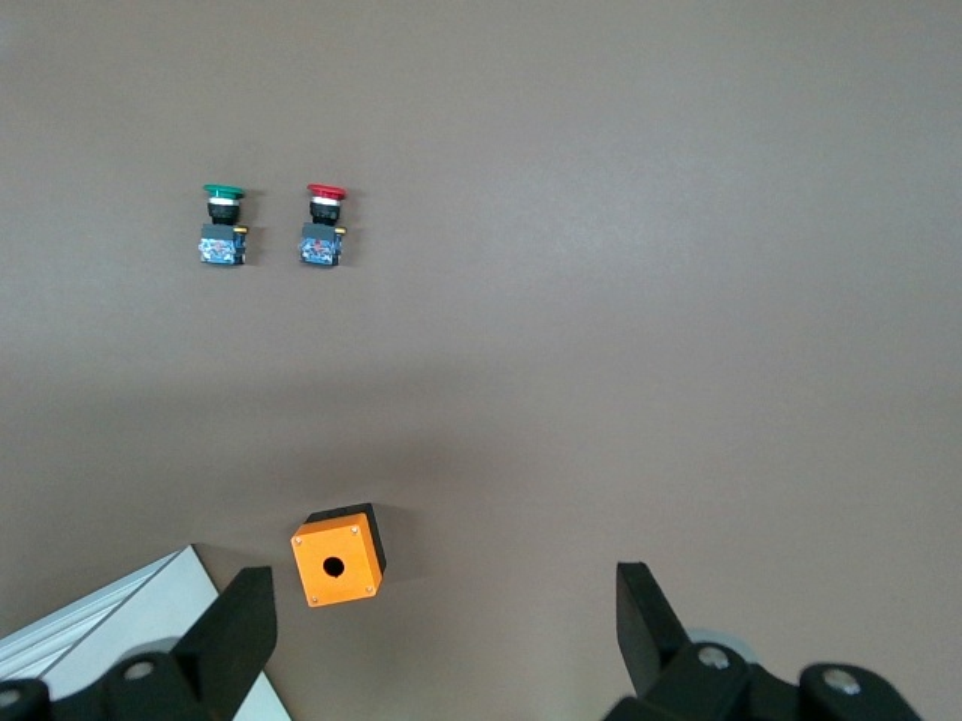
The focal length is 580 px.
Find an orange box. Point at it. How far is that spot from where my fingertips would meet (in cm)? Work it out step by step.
Where the fingertips would meet: at (446, 574), depth: about 16.4 cm
Orange box: at (338, 552), depth: about 58.3 cm
Forward = object depth - fingertip depth = 58.3 - 16.4 = 41.9 cm
Right of the fingertips: about -13.6 cm
Down from the fingertips: about 13.1 cm
Distance = sqrt(forward^2 + right^2 + down^2) = sqrt(41.9^2 + (-13.6)^2 + 13.1^2) = 46.0 cm
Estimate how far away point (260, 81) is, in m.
0.58
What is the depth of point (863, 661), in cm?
65.8
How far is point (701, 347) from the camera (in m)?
0.61
